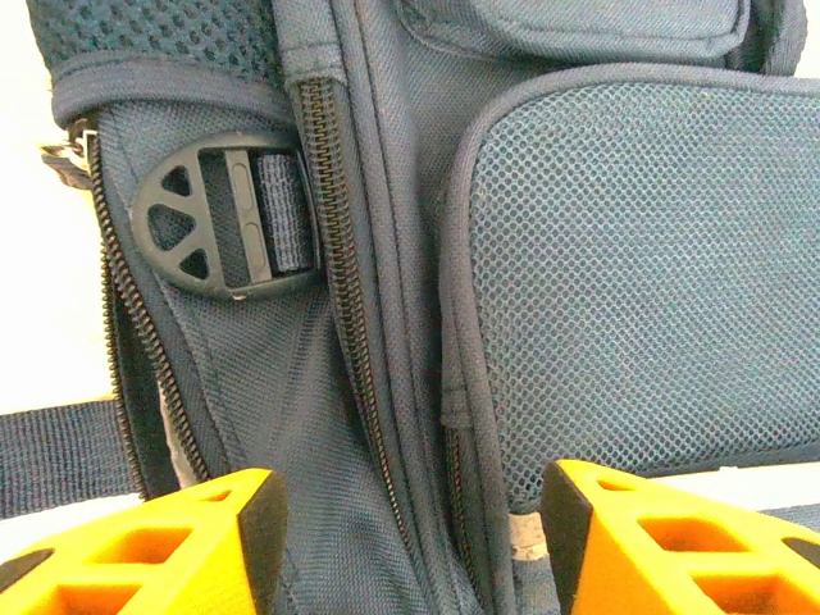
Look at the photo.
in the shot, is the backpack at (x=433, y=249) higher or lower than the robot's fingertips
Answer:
higher
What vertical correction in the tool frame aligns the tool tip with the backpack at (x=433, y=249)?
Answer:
up: 3.0 cm
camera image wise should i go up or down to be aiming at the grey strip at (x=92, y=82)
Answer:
up
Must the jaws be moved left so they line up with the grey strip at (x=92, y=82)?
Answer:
yes
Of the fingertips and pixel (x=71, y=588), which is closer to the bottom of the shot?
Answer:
pixel (x=71, y=588)
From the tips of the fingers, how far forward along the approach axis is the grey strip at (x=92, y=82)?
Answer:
approx. 4.3 cm
